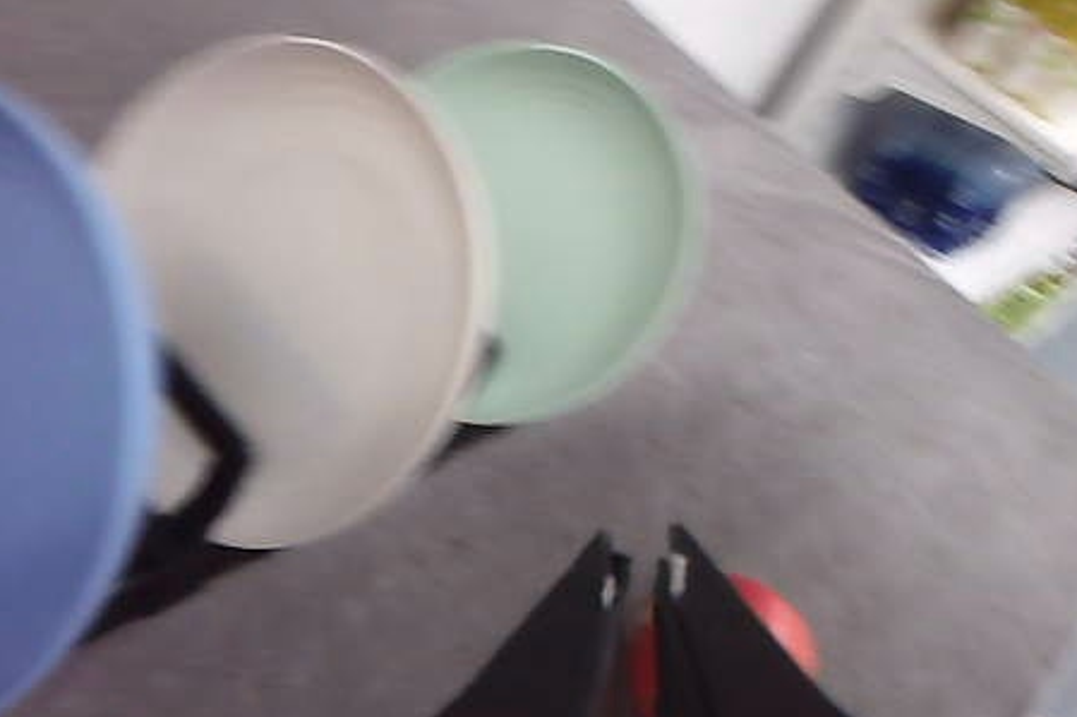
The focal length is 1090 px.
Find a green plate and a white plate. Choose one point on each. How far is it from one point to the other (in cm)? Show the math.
Green plate: at (584, 166), depth ≈ 58.8 cm
White plate: at (305, 214), depth ≈ 47.2 cm
Difference in the image plane ≈ 12.0 cm
Depth difference = 58.8 − 47.2 = 11.6 cm
Straight-line distance = √(difference in the image plane² + depth difference²) = √(12.0² + 11.6²) = 16.7 cm
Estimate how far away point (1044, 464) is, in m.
0.850
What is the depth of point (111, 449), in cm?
30.8
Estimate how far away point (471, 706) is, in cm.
8.8
